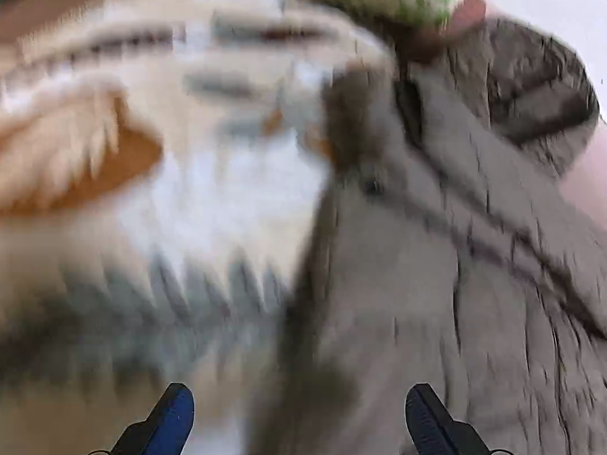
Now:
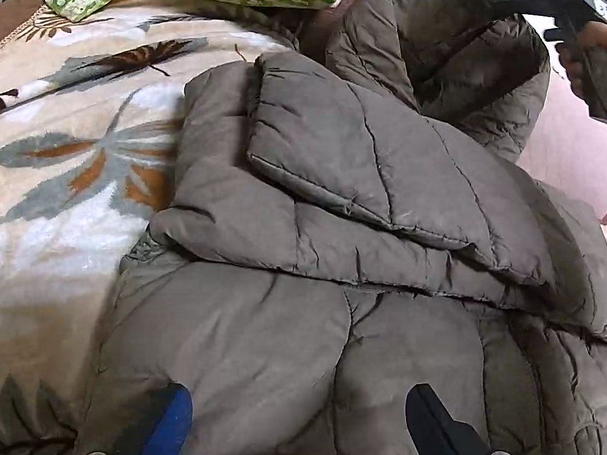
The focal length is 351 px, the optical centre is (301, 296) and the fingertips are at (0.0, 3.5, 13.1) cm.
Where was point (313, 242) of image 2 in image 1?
[451, 205]
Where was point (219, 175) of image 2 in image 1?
[402, 150]
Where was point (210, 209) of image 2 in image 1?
[401, 171]
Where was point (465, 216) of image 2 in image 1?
[525, 214]
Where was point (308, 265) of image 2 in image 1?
[448, 218]
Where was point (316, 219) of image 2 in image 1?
[451, 192]
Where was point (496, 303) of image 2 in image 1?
[535, 280]
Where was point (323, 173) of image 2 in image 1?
[459, 166]
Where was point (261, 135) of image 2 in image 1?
[428, 133]
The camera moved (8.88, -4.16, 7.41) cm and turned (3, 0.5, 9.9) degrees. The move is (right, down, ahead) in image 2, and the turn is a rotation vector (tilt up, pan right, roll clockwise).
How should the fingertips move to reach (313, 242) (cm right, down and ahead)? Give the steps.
Match in image 1: (451, 205)
Lens distortion: too large to triangulate
Depth by eye ~ 16.0 cm
Right of the camera = (x - centre x) * depth / focal length = (313 - 301) * 16.0 / 351 = 0.5 cm
Down from the camera = (y - centre y) * depth / focal length = (242 - 296) * 16.0 / 351 = -2.5 cm
From the fingertips = (right, down, depth) - fingertips = (0.5, -2.5, 16.0) - (0.0, 3.5, 13.1) = (0.5, -6.0, 2.9) cm
Between the fingers? no
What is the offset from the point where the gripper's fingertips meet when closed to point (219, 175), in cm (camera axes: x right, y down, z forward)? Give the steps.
Match in image 1: (402, 150)
Lens distortion: too large to triangulate
Depth by eye ~ 15.2 cm
Right of the camera ~ -3.8 cm
Down from the camera ~ -5.6 cm
From the fingertips = (right, down, depth) - fingertips = (-3.8, -5.6, 15.2) - (0.0, 3.5, 13.1) = (-3.8, -9.1, 2.1) cm
Between the fingers? no
